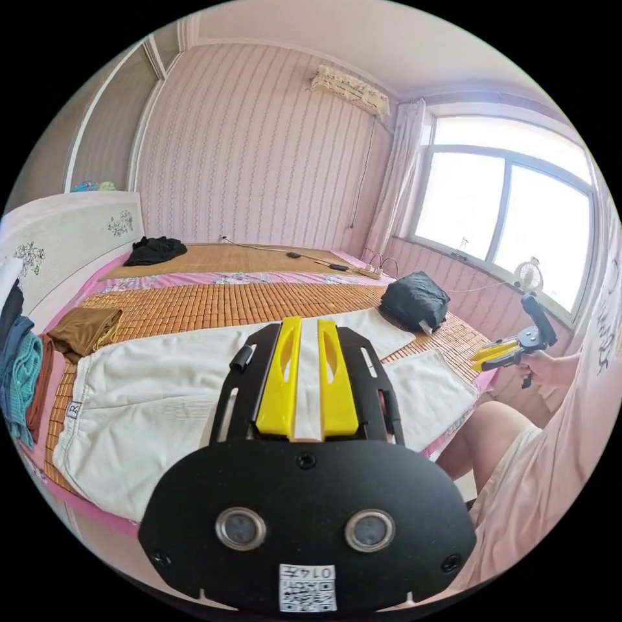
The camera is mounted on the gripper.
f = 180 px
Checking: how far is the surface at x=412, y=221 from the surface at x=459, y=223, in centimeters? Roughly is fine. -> 56 centimeters
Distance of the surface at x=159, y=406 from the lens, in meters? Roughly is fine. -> 0.22 meters
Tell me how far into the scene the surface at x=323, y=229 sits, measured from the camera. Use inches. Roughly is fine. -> 74 inches
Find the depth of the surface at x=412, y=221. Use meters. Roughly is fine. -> 1.77 meters
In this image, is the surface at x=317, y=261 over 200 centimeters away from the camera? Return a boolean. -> False
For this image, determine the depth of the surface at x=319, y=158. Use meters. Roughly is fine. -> 1.43 meters
